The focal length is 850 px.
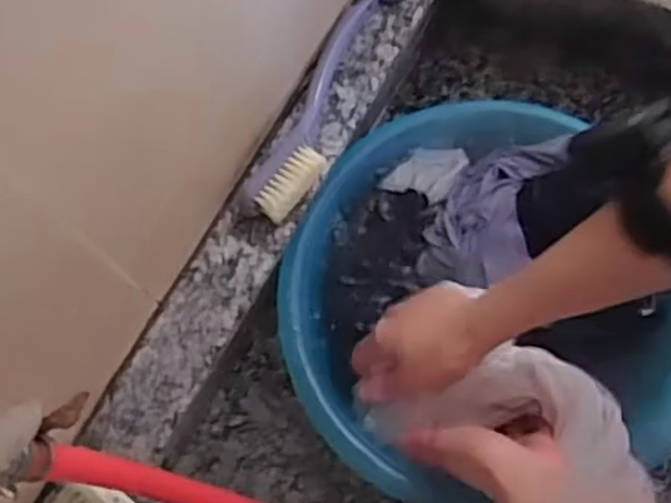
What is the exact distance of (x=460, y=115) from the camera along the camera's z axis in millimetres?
752

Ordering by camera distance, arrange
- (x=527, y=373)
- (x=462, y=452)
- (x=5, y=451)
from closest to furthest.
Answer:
(x=5, y=451) → (x=462, y=452) → (x=527, y=373)

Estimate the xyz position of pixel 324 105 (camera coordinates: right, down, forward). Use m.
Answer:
(-0.009, -0.123, 0.714)

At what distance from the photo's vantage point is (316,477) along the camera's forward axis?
77.9 centimetres

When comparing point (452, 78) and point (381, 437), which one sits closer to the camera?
point (381, 437)

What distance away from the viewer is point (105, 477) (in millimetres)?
481

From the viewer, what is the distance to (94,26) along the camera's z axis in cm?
44.9

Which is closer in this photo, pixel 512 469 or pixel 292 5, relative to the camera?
pixel 512 469

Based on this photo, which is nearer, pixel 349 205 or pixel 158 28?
pixel 158 28

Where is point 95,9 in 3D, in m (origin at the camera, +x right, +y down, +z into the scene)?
(-0.125, -0.127, 0.443)

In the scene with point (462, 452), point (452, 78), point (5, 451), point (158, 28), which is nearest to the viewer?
point (5, 451)

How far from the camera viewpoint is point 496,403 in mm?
676

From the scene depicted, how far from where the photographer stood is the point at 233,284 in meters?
0.67

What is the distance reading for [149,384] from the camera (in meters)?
0.65

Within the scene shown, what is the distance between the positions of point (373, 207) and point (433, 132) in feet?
0.29

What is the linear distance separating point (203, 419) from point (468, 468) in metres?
0.31

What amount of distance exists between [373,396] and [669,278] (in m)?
0.26

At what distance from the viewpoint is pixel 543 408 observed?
2.115ft

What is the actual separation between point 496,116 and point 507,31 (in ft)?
0.67

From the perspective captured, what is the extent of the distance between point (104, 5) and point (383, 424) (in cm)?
38.3

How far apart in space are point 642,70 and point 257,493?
0.57m

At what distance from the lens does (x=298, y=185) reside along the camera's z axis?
2.169ft

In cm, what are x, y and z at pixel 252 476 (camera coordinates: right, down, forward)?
(-7.5, 20.4, 78.4)
